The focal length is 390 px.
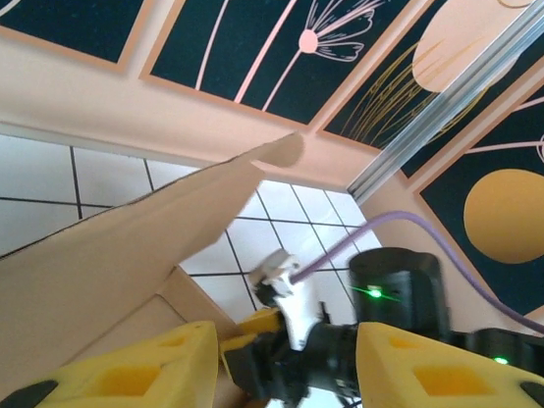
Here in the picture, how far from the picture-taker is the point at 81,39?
450mm

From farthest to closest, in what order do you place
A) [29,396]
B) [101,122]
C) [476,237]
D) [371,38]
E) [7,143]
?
[476,237]
[371,38]
[101,122]
[7,143]
[29,396]

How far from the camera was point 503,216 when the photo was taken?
72.3cm

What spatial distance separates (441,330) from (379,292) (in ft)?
0.163

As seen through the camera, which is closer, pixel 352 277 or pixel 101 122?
pixel 352 277

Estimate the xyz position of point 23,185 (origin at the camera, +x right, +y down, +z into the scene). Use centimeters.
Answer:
(-27.5, -2.0, 43.2)

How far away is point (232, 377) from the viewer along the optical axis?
1.222 ft

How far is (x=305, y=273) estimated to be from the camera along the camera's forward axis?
0.354m

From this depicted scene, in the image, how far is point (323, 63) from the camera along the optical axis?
61.6cm

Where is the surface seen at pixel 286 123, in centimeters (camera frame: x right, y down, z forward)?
(2.6, -14.5, 69.2)

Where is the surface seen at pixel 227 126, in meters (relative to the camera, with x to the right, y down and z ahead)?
(-0.073, -0.129, 0.642)

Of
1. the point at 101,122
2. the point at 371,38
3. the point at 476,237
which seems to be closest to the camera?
the point at 101,122

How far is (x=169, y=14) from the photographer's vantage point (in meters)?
0.465

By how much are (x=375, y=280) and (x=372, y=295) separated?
12 millimetres

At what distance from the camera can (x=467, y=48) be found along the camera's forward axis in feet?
2.350

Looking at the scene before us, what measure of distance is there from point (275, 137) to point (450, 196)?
1.284 feet

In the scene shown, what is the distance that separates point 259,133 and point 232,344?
0.407m

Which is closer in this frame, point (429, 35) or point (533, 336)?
point (533, 336)

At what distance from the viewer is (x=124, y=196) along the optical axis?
50.7cm

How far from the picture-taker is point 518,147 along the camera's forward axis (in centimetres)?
71.2

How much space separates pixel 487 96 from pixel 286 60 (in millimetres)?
447

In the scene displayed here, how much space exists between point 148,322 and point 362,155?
615mm

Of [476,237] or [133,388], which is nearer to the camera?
[133,388]
